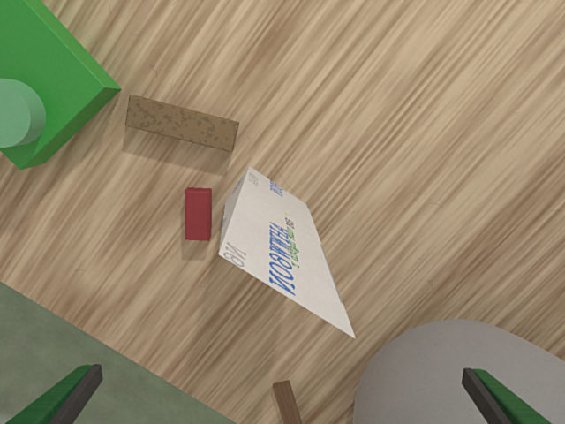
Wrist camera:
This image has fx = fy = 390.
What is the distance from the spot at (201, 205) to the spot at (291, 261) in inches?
5.6 in

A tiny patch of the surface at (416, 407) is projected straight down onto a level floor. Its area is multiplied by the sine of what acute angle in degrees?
7 degrees

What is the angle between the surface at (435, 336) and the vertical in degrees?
14 degrees

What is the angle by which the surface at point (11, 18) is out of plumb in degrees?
90 degrees

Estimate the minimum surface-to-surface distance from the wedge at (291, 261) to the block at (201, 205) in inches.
0.4 in

